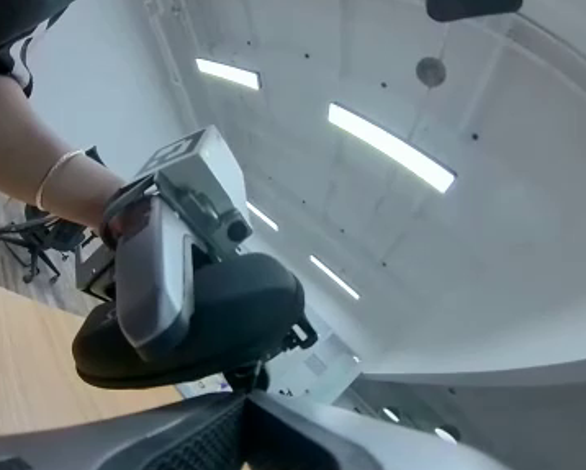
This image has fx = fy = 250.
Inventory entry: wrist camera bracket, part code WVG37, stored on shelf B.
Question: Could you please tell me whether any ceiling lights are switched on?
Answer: Yes, several ceiling lights are switched on.

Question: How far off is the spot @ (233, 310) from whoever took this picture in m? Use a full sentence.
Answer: The estimated depth of the spot @ (233, 310) from the camera is 0.10 meters.

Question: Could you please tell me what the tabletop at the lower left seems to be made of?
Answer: The tabletop seems to be made of light-coloured wood.

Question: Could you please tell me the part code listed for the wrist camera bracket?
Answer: The part code listed is WVG37.

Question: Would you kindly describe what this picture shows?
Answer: A tilted, wide-angle view of an indoor room shows a person's arm with a bracelet, the hand at a grey and black device above a table, with long lights on the ceiling behind.

